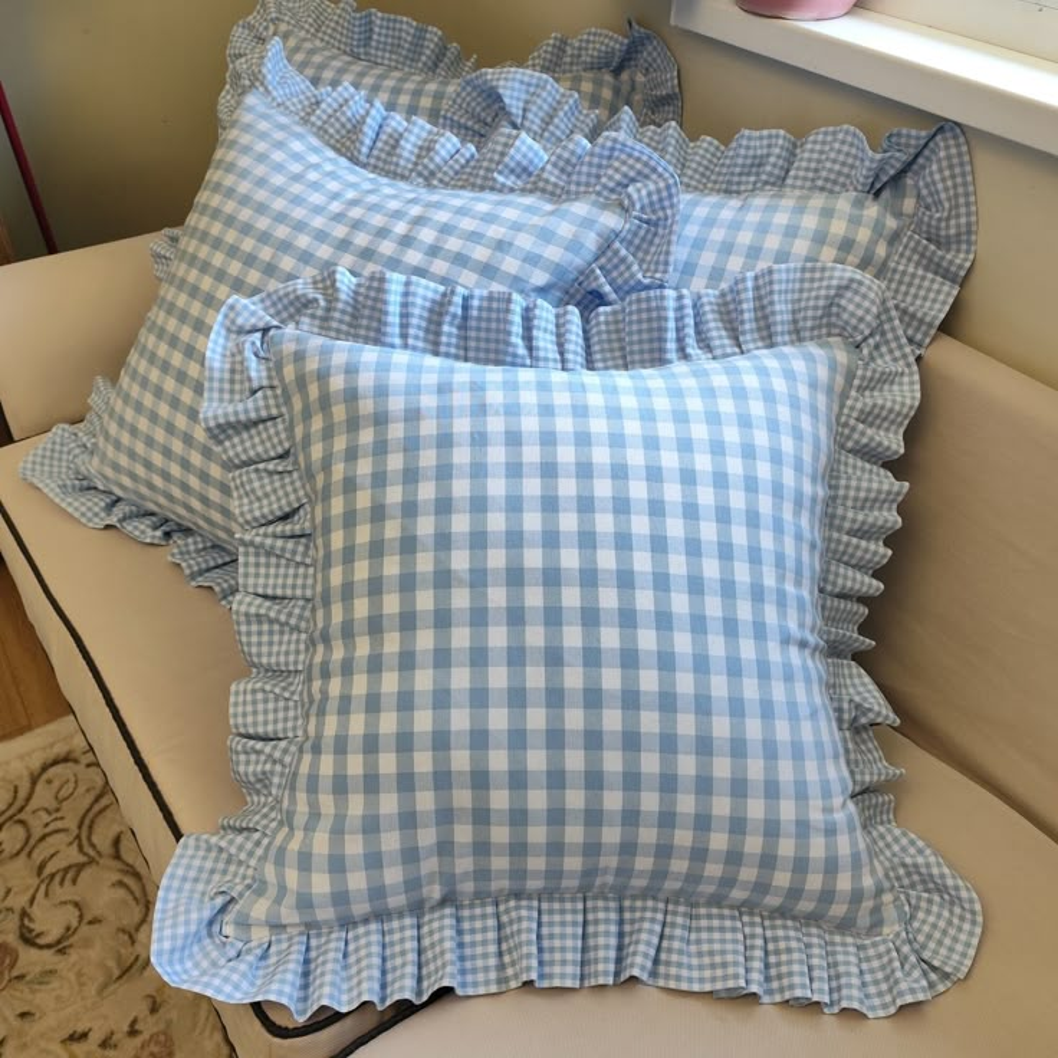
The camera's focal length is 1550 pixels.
Q1. From where this photo was taken, how far away is the blue and white checked pillow near column 549, row 651? Roughly is fine. Don't use digits.
A1. Forty-two inches

Q2. Give me the depth of the spot at pixel column 651, row 467. Roughly is fine. Don't use digits.
A2. Forty-three inches

Q3. Depth reading at the spot at pixel column 48, row 577? Roughly is fine. Don't use digits.
A3. Fifty-five inches

